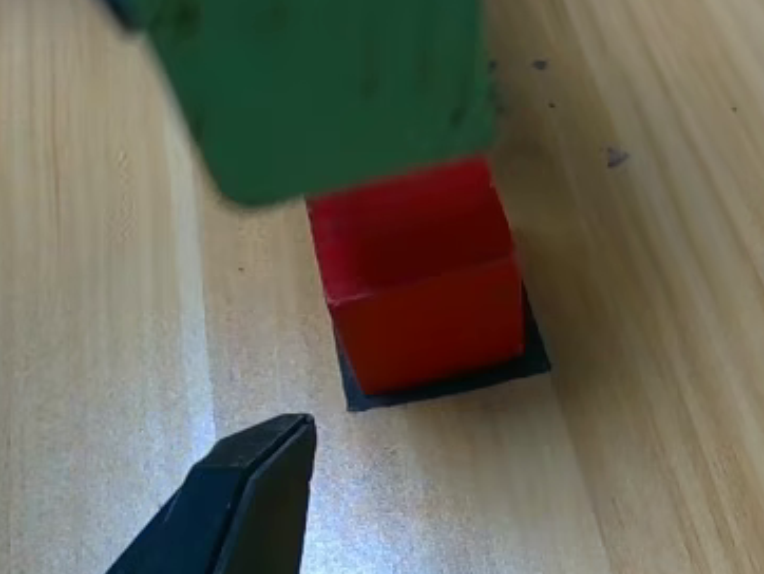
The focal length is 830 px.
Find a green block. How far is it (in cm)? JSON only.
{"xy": [317, 30], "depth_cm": 10.3}
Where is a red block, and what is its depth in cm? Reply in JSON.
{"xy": [421, 275], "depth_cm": 16.7}
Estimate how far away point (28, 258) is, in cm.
22.3
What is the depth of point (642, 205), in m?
0.220
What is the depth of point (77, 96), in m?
0.251
